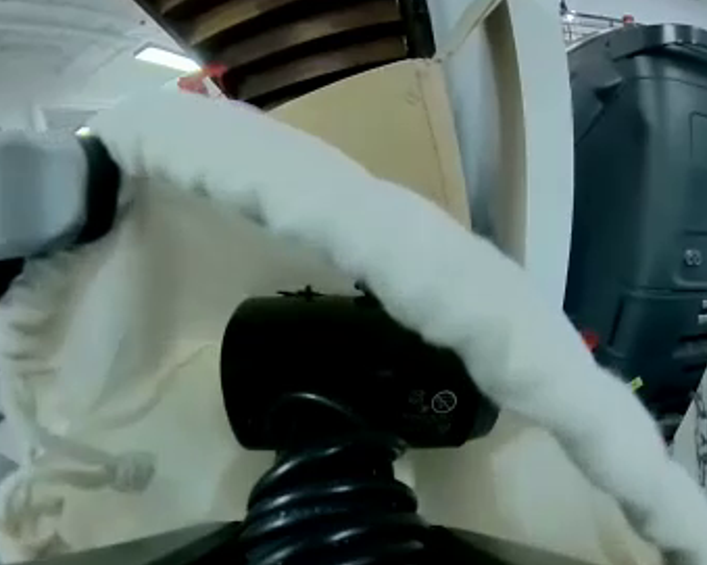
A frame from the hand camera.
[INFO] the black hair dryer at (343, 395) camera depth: 10 cm
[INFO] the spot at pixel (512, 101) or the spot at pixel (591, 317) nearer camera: the spot at pixel (512, 101)
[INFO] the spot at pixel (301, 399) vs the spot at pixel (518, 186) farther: the spot at pixel (518, 186)
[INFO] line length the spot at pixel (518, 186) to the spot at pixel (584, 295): 34 cm
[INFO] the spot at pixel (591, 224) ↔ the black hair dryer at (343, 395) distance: 84 cm
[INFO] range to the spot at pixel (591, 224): 68 cm
